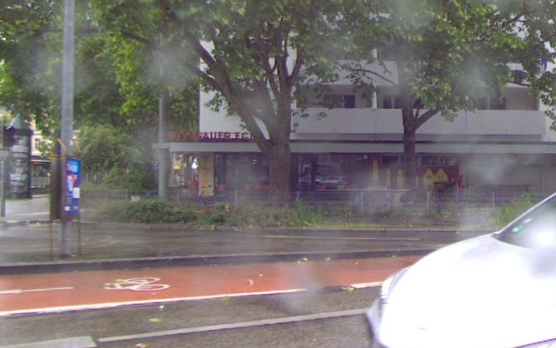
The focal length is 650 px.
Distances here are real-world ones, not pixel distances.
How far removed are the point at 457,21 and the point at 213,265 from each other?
48.5ft

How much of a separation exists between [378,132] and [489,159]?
707 cm

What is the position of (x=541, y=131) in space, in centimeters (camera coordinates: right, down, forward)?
(1614, -251, 3832)

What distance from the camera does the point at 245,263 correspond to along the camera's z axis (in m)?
10.8

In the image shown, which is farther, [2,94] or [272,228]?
[2,94]

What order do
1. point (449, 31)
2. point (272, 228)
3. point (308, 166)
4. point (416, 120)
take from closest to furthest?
1. point (272, 228)
2. point (449, 31)
3. point (416, 120)
4. point (308, 166)

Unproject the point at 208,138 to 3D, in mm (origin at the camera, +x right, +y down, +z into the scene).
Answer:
(-3726, -1948, 37287)

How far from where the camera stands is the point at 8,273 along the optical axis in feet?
32.1

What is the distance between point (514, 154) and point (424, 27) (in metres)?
19.3

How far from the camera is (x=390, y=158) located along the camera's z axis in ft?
128

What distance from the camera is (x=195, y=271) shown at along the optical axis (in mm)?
10197

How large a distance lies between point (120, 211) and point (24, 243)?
877cm

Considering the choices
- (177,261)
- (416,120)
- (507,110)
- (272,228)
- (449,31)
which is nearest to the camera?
(177,261)

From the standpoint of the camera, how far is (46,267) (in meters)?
9.98

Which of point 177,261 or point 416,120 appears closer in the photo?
point 177,261

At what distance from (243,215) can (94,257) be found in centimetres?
1007

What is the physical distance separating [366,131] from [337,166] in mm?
6636

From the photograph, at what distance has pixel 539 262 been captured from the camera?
3.23m

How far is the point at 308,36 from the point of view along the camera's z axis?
19.0 m

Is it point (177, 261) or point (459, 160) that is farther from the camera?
point (459, 160)

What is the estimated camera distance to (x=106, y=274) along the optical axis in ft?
32.4

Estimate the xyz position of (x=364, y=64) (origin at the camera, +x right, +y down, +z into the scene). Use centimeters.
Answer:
(518, -624, 3839)

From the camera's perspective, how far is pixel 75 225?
35.8 ft
